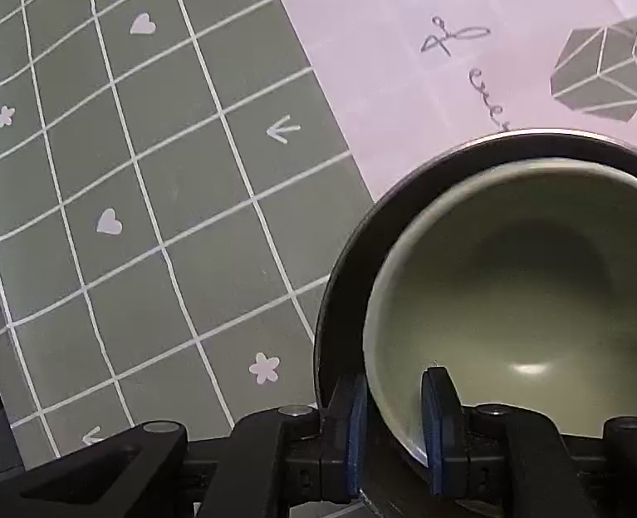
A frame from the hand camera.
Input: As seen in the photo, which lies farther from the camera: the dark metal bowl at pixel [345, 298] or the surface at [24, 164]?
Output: the surface at [24, 164]
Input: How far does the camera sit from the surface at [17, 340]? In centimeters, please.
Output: 30.4 cm or so.
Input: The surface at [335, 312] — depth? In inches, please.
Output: It's about 6.8 in away.
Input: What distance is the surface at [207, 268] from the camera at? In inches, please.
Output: The camera is 11.3 in from the surface at [207, 268].
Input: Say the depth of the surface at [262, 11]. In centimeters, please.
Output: It's about 29.7 cm away.
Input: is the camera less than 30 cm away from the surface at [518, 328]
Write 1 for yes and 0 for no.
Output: 1
